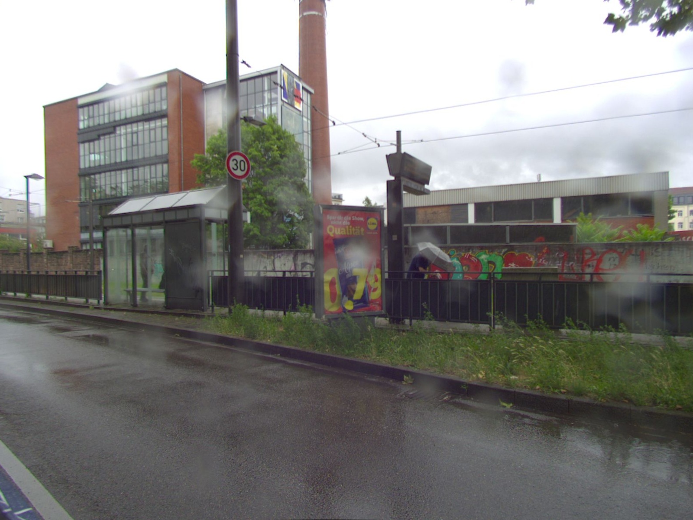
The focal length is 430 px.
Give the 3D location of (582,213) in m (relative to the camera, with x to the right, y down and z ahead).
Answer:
(11.30, -2.17, 21.15)

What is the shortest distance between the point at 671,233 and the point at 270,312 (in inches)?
673

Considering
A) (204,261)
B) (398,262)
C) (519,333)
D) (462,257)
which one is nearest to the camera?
(519,333)

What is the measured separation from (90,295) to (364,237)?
987 centimetres

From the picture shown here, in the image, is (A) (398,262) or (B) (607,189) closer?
(A) (398,262)

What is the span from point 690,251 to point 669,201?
552 centimetres

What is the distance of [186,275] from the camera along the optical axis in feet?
35.0

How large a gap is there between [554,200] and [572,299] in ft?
54.8

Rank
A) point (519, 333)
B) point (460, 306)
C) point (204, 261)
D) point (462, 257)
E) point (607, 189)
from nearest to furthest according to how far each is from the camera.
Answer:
1. point (519, 333)
2. point (460, 306)
3. point (204, 261)
4. point (462, 257)
5. point (607, 189)

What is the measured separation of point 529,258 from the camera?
16298 mm

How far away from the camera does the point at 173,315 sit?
10.6m

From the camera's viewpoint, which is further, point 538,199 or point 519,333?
point 538,199

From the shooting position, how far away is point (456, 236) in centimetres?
1721

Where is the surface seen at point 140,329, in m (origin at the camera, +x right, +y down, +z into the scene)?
(-4.70, 1.55, 9.70)

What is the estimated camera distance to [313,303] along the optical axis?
884 centimetres

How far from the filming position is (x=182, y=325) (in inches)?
369

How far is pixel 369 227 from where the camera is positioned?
7594 mm

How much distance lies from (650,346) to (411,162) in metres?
4.86

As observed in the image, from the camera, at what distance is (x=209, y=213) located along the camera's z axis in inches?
419

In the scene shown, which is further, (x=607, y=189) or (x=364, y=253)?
(x=607, y=189)

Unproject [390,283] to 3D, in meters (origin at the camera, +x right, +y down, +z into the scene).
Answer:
(0.80, 0.43, 8.03)

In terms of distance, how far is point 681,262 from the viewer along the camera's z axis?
50.6ft

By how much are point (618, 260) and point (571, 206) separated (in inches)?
402
